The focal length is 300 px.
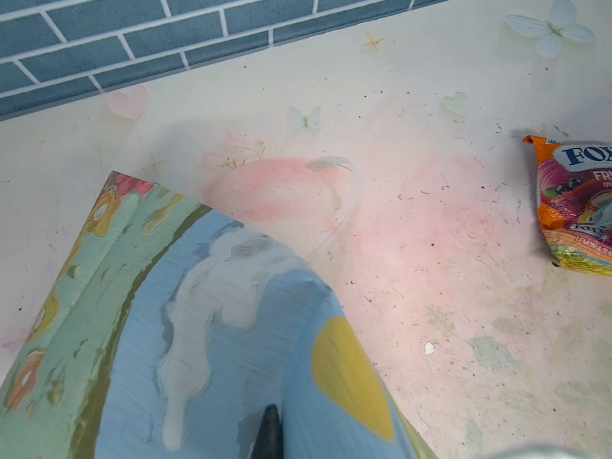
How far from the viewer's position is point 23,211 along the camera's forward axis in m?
0.331

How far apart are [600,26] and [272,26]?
0.451m

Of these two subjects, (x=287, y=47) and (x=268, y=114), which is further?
(x=287, y=47)

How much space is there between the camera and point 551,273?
1.174 feet

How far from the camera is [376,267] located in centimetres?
34.4

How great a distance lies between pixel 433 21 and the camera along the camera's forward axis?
45.3 cm

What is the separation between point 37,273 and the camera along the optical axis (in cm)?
31.2

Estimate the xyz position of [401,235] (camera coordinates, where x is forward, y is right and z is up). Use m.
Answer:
(0.357, 0.108, -0.008)

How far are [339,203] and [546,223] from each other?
22.8cm

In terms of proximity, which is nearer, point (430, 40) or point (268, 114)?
point (268, 114)

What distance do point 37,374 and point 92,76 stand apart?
1.221ft

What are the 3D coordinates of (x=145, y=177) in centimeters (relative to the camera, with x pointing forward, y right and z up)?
(35.3, -19.7, 5.7)

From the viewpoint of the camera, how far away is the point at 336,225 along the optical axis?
0.355 m

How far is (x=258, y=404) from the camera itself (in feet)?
0.354

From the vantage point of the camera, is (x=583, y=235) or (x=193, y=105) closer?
(x=583, y=235)

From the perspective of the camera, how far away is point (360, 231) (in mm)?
355

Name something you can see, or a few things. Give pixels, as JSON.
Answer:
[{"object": "paper bag", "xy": [216, 346]}]

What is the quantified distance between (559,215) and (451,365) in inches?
7.62
